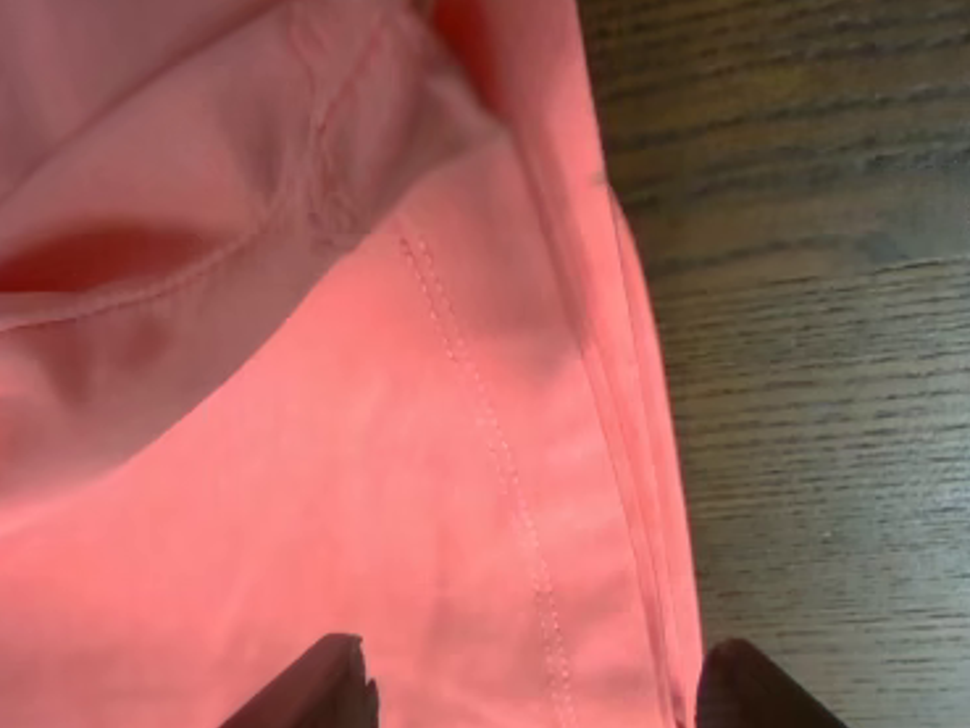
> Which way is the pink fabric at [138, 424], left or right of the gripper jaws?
left
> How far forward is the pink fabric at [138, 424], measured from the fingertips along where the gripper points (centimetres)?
5.5
